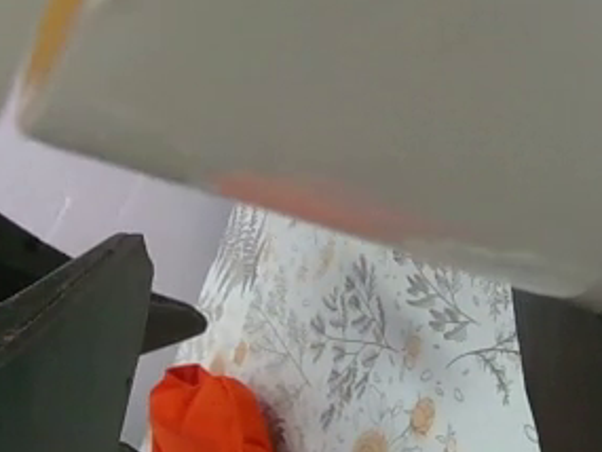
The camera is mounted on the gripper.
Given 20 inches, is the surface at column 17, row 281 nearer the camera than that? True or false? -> true
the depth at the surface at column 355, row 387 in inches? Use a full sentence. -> From the viewpoint of this photo, the surface at column 355, row 387 is 19.2 inches away.
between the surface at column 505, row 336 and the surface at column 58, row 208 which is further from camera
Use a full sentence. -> Of the surface at column 505, row 336 and the surface at column 58, row 208, the more remote from the camera is the surface at column 58, row 208.
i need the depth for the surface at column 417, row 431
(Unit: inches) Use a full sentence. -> The surface at column 417, row 431 lies at roughly 16.5 inches from the camera.
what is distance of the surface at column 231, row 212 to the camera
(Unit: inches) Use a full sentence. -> Seen from the camera, the surface at column 231, row 212 lies at a depth of 32.9 inches.
